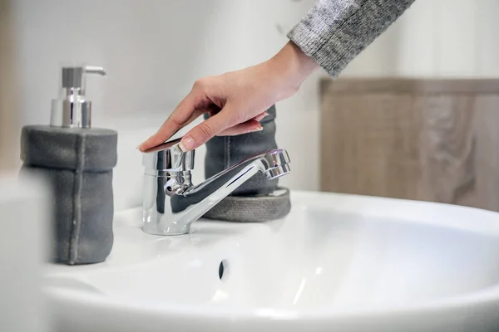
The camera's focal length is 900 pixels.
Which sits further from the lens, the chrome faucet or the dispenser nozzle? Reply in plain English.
Seen from the camera, of the dispenser nozzle and the chrome faucet the further one is the chrome faucet.

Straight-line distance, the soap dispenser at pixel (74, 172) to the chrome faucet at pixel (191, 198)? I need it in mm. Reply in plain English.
As the crow flies, the soap dispenser at pixel (74, 172) to the chrome faucet at pixel (191, 198) is 194 millimetres.

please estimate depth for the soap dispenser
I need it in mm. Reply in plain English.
The distance between the lens and the soap dispenser is 765 millimetres.

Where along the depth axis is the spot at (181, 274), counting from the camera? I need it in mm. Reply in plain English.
The camera depth at the spot at (181, 274) is 839 millimetres.

